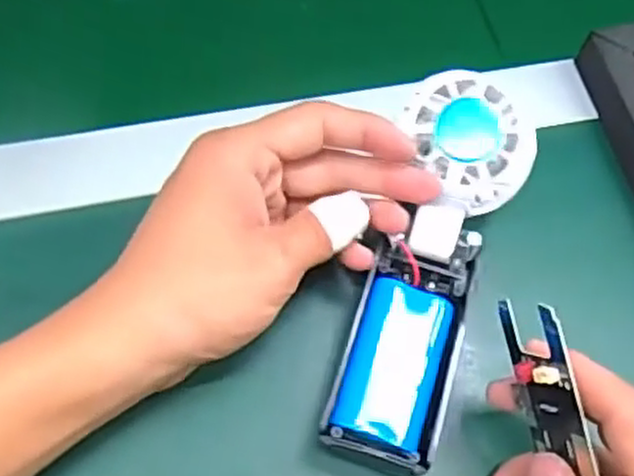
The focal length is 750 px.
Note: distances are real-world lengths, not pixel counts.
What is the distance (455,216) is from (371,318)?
0.191 feet

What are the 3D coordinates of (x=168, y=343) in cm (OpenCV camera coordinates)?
(-5.2, 3.7, 26.3)

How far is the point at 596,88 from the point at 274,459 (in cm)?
24.7

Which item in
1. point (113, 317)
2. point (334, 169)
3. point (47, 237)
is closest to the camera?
point (113, 317)

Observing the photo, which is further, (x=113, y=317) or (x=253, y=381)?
(x=253, y=381)

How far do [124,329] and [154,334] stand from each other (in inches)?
0.41

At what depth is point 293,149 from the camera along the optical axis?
0.287 m

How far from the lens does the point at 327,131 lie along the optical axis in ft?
0.959

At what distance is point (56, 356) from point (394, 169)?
14.7 centimetres

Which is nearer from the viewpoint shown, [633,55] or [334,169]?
[334,169]

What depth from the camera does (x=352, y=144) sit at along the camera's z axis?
0.296 metres

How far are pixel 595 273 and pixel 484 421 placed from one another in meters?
0.102

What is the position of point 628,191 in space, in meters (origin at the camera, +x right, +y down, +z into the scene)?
(0.156, -0.023, 0.374)

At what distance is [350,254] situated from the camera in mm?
313

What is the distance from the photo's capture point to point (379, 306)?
0.323m

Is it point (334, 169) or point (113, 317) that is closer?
point (113, 317)

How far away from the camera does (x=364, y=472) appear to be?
30.9cm

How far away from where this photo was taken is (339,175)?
30.8cm

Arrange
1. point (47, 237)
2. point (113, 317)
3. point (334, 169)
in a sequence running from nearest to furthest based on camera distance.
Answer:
point (113, 317) < point (334, 169) < point (47, 237)

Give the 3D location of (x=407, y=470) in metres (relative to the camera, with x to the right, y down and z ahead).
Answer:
(0.035, 0.090, 0.288)

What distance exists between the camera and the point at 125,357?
0.850 ft

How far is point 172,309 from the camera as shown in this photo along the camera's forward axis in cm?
26.4

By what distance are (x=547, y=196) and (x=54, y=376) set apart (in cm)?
25.4
